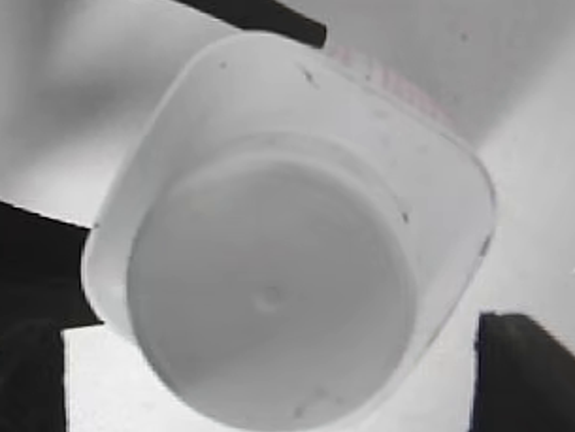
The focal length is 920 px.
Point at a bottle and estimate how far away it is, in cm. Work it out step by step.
Pixel: (427, 178)
Opposite edges: (139, 144), (435, 336)
Size in the image = sqrt((435 - 139)^2 + (336 - 144)^2) = 353 px
True size ≈ 5.6 cm
Depth = focal length * true size / size in the image = 920 * 5.6 / 353 = 14.6 cm
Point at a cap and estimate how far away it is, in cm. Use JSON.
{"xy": [272, 289], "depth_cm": 12.0}
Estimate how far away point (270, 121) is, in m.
0.14
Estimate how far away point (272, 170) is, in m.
0.12
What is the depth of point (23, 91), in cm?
25.5
